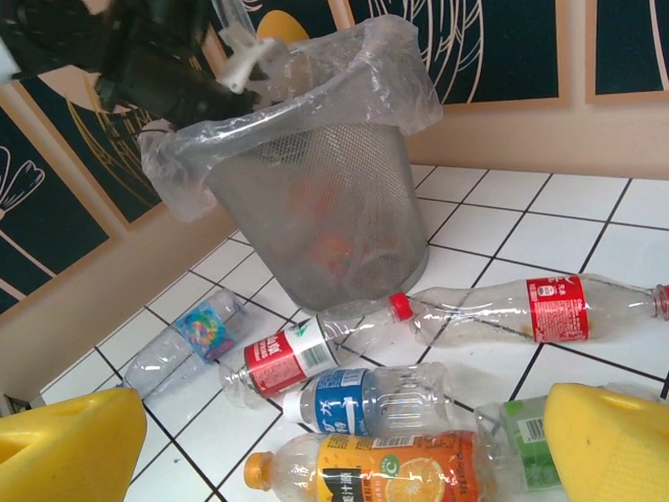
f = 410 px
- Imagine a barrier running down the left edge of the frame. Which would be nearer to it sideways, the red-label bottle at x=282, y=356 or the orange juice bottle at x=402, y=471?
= the red-label bottle
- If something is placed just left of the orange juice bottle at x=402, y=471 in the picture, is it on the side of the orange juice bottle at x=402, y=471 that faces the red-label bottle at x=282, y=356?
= yes
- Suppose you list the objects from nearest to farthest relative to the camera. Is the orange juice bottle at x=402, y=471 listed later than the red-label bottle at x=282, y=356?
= no
